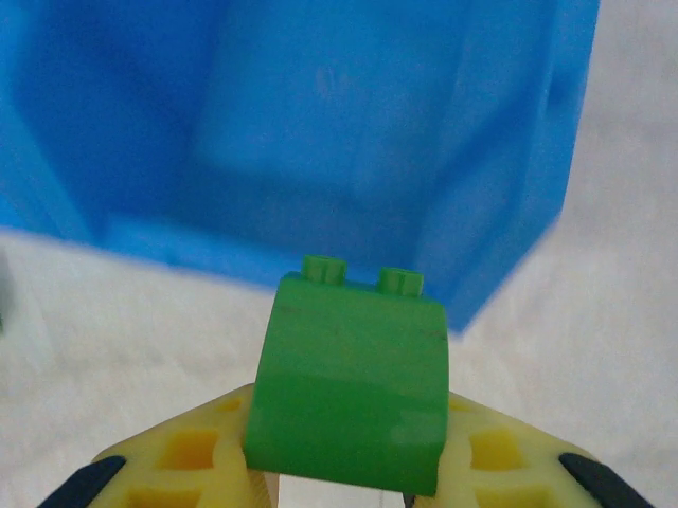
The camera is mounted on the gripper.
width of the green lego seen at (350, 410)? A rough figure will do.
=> Probably around 3 centimeters.
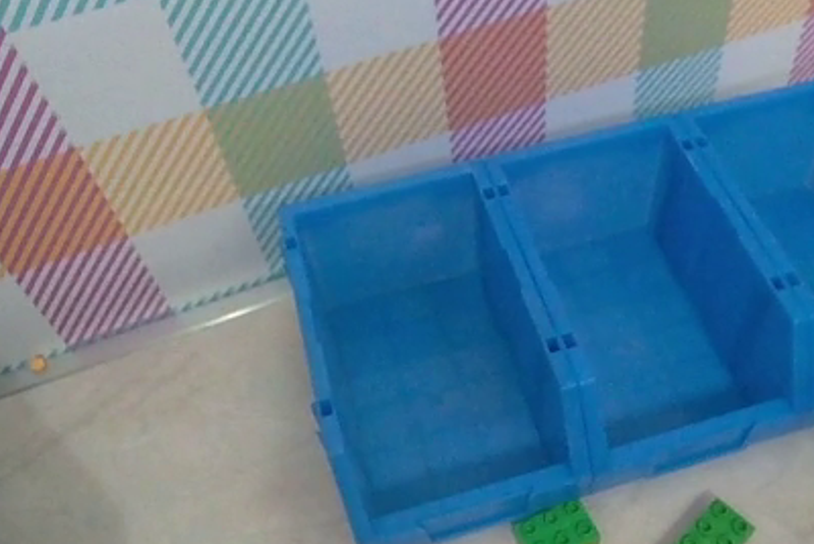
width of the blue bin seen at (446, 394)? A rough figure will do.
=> Probably around 15 centimeters.
